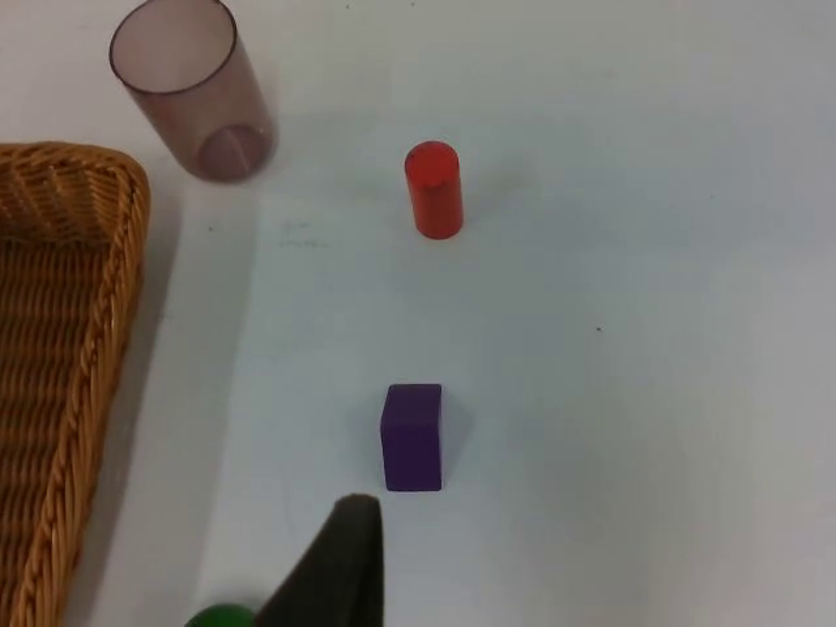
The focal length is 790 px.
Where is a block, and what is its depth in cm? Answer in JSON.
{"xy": [414, 435], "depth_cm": 38.7}
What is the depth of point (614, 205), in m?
0.476
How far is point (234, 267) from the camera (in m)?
0.483
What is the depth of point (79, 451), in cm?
37.9
